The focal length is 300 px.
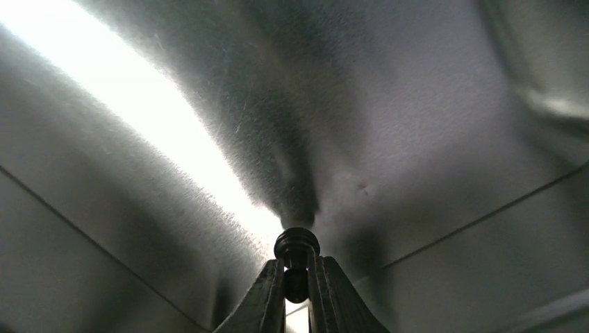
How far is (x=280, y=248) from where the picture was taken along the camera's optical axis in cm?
10.0

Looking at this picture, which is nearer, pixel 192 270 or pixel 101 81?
pixel 101 81

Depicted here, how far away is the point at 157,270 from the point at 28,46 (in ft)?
0.298

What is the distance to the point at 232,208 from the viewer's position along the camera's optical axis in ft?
0.368

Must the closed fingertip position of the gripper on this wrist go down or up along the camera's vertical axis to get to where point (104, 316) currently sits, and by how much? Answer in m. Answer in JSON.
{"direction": "down", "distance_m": 0.021}

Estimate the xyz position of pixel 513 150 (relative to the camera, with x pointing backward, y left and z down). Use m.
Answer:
(-0.103, -0.076, -0.006)

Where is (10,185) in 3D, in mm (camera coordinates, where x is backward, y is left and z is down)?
(-105, 102, 6)

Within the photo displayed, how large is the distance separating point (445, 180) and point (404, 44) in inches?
1.99

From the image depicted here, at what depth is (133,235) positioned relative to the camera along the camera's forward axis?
0.386ft

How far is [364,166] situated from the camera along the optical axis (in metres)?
0.105

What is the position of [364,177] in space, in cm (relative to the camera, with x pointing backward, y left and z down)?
(-10.7, -2.5, 0.3)

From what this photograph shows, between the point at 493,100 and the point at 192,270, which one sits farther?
the point at 192,270

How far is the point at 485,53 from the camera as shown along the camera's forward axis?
0.292ft

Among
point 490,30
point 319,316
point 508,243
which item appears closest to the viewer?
point 319,316

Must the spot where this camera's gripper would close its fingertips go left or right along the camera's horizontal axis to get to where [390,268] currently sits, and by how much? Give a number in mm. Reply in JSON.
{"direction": "right", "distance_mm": 37}

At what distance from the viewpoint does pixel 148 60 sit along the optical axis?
0.294 ft

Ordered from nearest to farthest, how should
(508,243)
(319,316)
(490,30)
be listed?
(319,316)
(490,30)
(508,243)

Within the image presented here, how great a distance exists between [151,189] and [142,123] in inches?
0.99

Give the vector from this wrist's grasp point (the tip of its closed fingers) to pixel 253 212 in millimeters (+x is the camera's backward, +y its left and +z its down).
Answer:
(-18, 18, -17)

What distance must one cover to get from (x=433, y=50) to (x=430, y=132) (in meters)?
0.026

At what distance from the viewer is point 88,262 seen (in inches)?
4.47

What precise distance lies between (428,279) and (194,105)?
0.104 metres

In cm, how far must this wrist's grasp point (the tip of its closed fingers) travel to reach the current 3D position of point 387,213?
4.1

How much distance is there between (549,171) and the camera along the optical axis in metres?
0.106

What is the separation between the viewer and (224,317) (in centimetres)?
13.8

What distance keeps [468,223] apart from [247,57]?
0.102 meters
